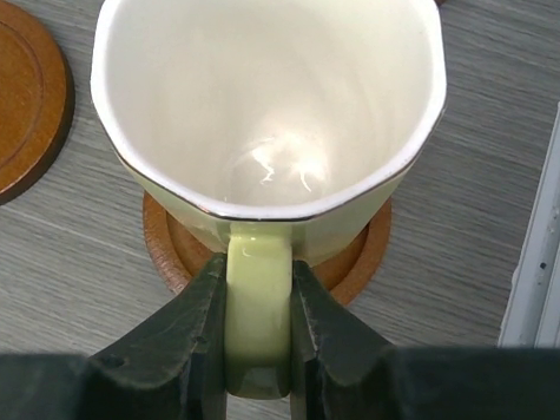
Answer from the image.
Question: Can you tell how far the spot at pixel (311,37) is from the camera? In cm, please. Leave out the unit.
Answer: 15.1

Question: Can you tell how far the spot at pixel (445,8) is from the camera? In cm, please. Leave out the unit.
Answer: 25.7

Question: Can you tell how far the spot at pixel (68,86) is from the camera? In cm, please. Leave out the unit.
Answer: 24.0

